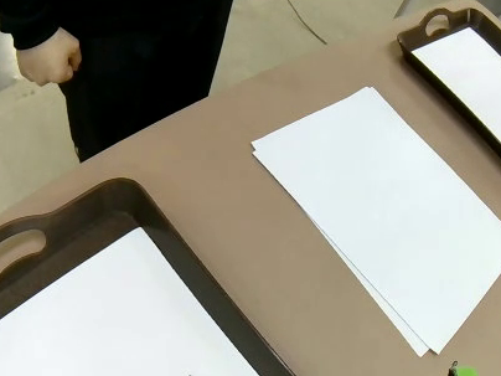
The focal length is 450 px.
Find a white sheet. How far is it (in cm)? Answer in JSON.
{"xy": [406, 221], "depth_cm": 50.6}
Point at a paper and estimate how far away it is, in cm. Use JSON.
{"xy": [461, 58], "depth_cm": 67.1}
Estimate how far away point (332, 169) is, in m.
0.506
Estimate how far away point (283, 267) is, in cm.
44.1
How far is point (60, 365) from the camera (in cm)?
33.9
